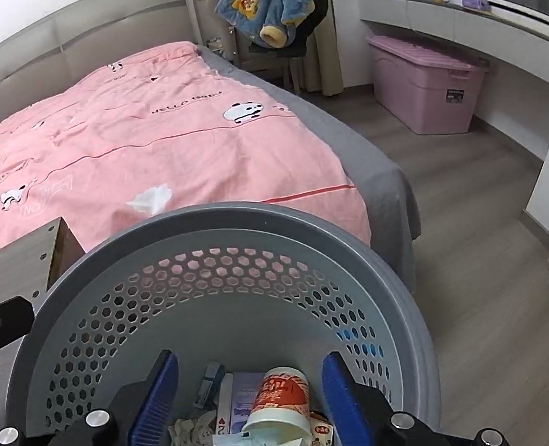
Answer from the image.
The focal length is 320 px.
what depth is the red-and-white paper cup seen at (282, 399) at
Measure in cm.

28.3

How far off is the grey perforated plastic basket seen at (124, 314) from the red-and-white paper cup seen at (282, 399), in cm?

17.4

Estimate how far from the lens the surface at (218, 213) is. Measure in cm.

23.5

Is the surface at (390, 420) nearer to the point the photo was taken from than the grey perforated plastic basket seen at (124, 314)? Answer yes or no.

yes

